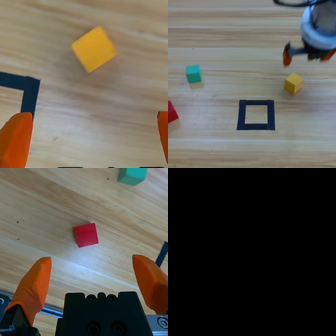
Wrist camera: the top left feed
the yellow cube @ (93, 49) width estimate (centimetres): 4.1
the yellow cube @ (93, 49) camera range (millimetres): 249
